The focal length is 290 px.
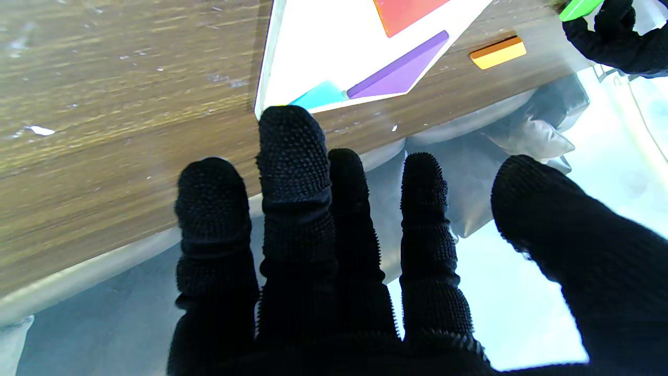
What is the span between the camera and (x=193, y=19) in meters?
0.132

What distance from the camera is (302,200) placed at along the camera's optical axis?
70 mm

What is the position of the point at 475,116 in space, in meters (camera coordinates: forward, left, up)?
(0.634, -0.298, 0.154)

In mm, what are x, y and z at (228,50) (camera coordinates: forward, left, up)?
(159, 63, 76)

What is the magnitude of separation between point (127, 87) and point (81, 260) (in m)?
0.329

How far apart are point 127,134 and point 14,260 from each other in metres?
0.224

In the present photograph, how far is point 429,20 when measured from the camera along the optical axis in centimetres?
19.6

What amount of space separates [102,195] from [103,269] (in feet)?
0.696

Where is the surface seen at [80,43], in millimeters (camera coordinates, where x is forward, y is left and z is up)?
(119, 111, 60)

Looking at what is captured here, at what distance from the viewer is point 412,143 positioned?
0.596m

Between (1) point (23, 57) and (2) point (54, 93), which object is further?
(2) point (54, 93)

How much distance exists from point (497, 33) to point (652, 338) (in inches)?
13.03

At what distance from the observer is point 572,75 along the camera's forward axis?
0.724 metres

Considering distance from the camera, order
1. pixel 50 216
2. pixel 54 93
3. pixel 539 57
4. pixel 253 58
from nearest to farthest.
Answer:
pixel 54 93, pixel 253 58, pixel 50 216, pixel 539 57

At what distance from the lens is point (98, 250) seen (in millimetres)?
351

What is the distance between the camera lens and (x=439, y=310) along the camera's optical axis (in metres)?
0.102

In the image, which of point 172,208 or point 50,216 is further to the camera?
point 172,208

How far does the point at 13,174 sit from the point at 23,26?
0.381 feet

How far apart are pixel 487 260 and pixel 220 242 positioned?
2.057ft

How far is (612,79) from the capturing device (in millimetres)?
767

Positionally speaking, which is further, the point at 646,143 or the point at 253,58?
the point at 646,143

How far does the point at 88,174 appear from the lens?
203mm

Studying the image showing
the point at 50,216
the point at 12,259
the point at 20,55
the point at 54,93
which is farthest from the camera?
the point at 12,259
